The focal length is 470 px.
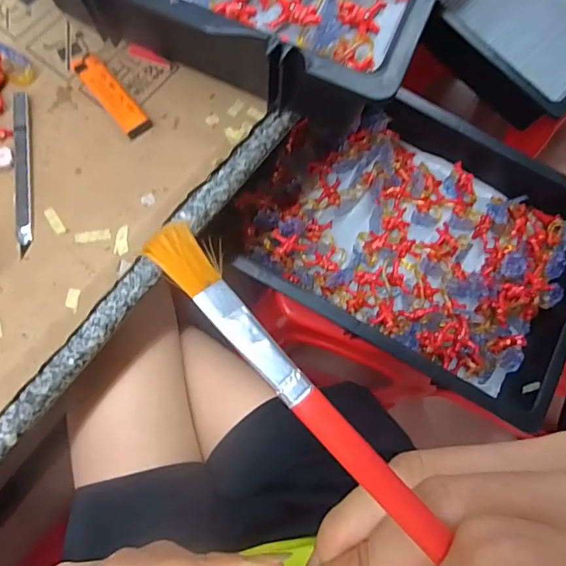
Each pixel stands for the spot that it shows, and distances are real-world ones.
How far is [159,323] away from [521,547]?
18.99 inches

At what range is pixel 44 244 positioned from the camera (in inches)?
14.07

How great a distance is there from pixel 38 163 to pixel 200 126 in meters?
0.131

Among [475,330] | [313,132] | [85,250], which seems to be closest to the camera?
[85,250]

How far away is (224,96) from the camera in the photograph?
15.37 inches

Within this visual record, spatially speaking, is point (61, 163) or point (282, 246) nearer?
point (61, 163)

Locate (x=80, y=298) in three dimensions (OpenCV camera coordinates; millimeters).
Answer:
(-151, 11, 354)

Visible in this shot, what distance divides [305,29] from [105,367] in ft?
1.302

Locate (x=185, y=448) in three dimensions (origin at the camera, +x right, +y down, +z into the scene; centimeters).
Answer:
(-10.1, 17.1, 49.6)

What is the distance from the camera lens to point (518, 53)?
2.347ft

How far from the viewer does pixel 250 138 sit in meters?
0.394

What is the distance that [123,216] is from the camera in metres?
0.365

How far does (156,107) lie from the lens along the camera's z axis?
0.384m

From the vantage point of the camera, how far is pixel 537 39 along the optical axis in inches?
28.62

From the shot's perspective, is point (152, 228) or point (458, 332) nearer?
point (152, 228)

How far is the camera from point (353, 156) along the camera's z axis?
64.4cm

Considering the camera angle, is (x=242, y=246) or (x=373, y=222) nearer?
(x=242, y=246)

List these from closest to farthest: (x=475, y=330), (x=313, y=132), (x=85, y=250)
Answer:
(x=85, y=250) → (x=475, y=330) → (x=313, y=132)

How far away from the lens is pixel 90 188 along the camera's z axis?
36.9 centimetres

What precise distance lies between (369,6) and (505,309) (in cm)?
38.8

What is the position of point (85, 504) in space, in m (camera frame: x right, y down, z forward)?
(-0.188, 0.210, 0.462)

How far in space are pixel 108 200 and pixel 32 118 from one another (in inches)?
3.71

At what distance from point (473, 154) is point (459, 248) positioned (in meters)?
0.150
